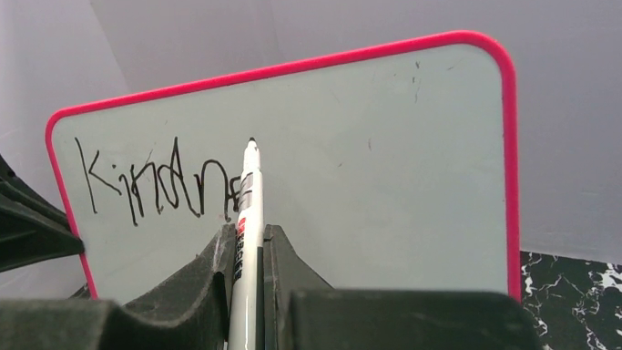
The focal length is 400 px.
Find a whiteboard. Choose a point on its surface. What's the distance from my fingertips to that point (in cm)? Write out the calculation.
Where the fingertips would meet: at (250, 233), depth ≈ 14.9 cm
Whiteboard: at (382, 123), depth ≈ 20.5 cm
Forward = object depth - fingertip depth = 20.5 - 14.9 = 5.6 cm
Right of the fingertips ≈ 6.6 cm
Down from the fingertips ≈ -5.1 cm
Distance = √(forward² + right² + down²) = √(5.6² + 6.6² + (-5.1)²) = 10.0 cm
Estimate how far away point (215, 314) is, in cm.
8.6
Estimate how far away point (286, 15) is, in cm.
63.2
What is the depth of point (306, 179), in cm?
22.8
